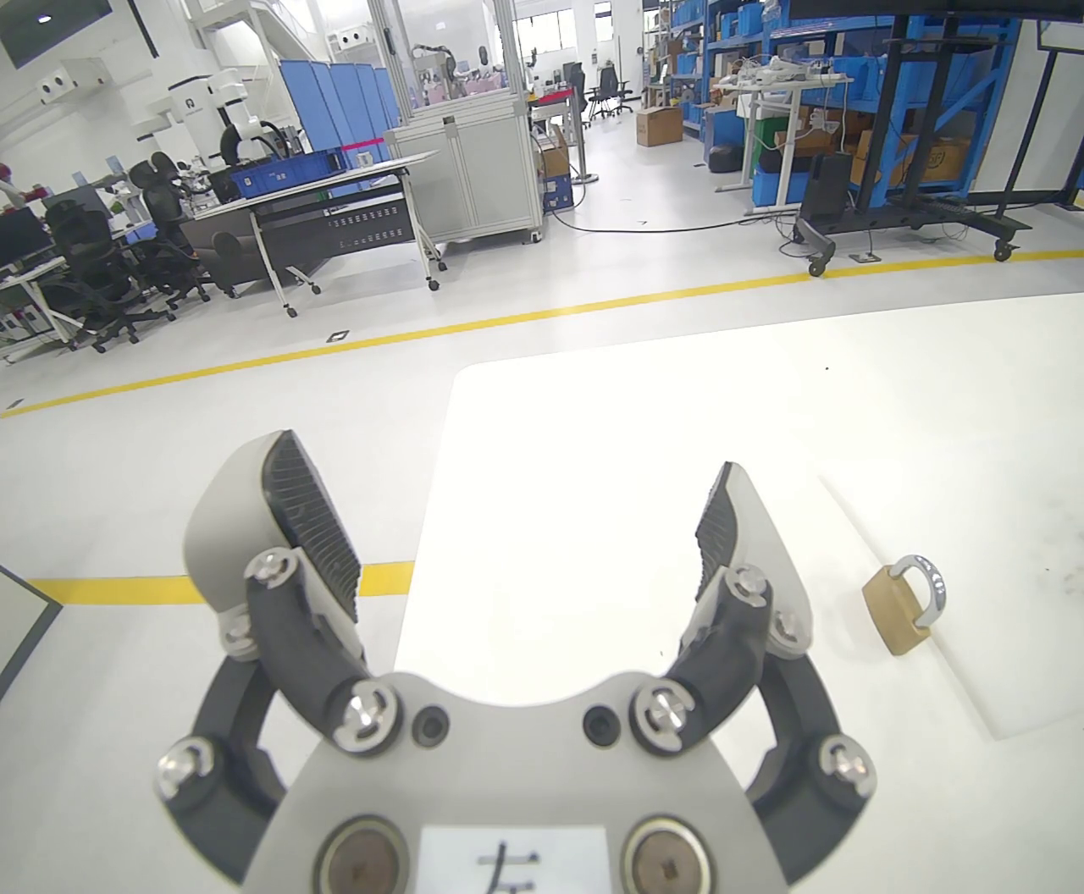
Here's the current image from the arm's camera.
The real-world width of the brass padlock at pixel (901,622) is close to 4.6 cm.
The brass padlock at pixel (901,622) appears at a camera distance of 22.8 cm.
